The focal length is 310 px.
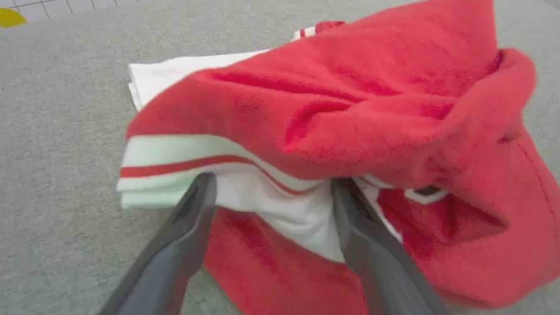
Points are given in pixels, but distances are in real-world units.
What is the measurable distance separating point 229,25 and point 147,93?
0.115 meters

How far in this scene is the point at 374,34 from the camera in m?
0.110

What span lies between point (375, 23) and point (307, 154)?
0.064m

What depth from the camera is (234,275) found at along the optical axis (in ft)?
0.406

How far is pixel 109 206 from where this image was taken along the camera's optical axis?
134 mm

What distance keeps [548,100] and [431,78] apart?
0.712 ft

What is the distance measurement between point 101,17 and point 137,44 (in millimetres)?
63

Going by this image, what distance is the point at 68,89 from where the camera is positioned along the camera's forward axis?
0.589ft

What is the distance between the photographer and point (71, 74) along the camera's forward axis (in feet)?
0.623

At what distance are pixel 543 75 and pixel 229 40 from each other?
0.885ft

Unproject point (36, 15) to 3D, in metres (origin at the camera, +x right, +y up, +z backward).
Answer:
(-0.531, 0.311, -0.619)

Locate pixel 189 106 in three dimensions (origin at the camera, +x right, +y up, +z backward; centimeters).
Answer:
(-2.8, 1.6, -9.4)

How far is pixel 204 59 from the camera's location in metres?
0.201

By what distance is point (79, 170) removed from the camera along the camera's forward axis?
143 mm

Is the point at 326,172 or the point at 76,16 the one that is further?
the point at 76,16

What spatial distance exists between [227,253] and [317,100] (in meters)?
0.078

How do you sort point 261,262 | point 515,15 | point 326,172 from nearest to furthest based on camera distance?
point 326,172 < point 261,262 < point 515,15

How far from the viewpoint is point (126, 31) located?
236 mm

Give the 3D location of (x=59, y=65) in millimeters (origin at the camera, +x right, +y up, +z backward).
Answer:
(-149, 63, -195)

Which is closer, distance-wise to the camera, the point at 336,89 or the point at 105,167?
the point at 336,89

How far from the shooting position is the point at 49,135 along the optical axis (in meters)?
0.155

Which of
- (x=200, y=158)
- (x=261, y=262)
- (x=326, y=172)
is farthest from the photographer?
(x=261, y=262)

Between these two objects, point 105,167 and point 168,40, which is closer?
point 105,167
